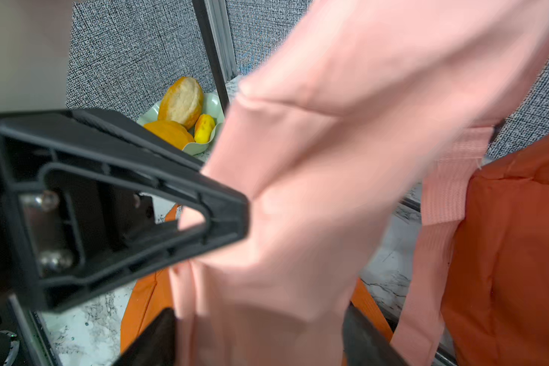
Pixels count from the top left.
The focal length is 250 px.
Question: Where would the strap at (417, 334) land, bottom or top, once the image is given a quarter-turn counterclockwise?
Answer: Top.

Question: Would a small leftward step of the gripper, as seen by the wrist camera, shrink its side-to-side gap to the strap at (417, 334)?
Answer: No.

